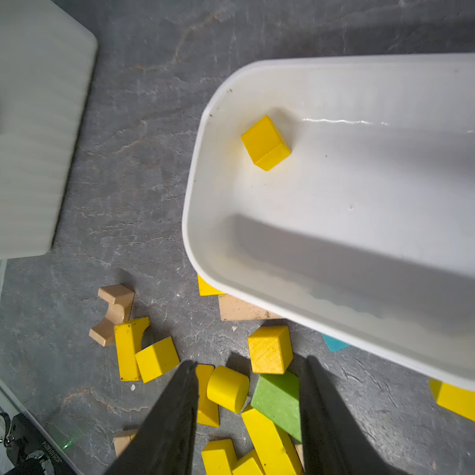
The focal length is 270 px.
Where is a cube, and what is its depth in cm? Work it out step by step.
Position in the image: (270, 352)
Endpoints: (249, 352), (292, 348)
Apparent size = √((292 − 249)² + (352 − 348)²) = 43 px
Actual size ≈ 3.8 cm
Distance from the camera = focal length × actual size ÷ apparent size = 270 × 3.8 ÷ 43 = 23.9 cm
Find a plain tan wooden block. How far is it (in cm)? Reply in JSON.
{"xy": [236, 310], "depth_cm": 25.5}
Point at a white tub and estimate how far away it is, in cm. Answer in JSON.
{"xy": [434, 233], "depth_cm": 20.0}
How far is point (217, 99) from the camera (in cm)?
21.5
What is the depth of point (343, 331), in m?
0.17
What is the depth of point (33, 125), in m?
0.33
